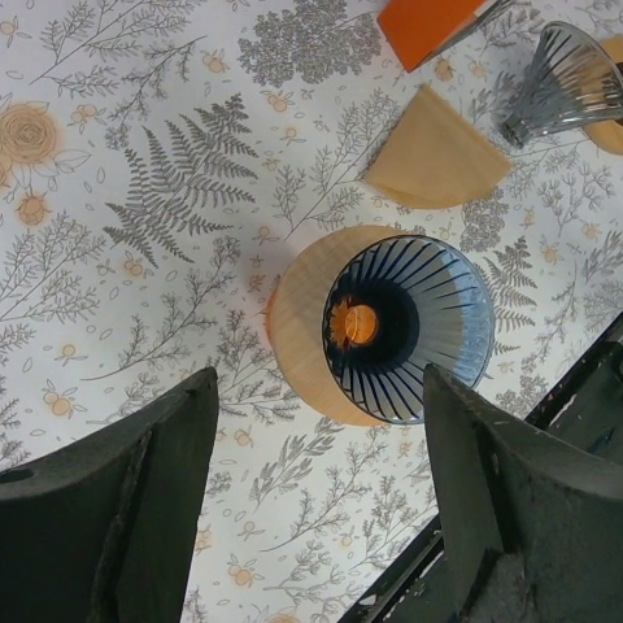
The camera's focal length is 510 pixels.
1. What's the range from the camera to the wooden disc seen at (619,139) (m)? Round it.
0.53 m
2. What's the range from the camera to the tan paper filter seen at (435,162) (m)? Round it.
0.46 m
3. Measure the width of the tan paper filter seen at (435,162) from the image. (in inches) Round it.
4 in
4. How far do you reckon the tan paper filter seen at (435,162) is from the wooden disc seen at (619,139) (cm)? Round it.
22 cm
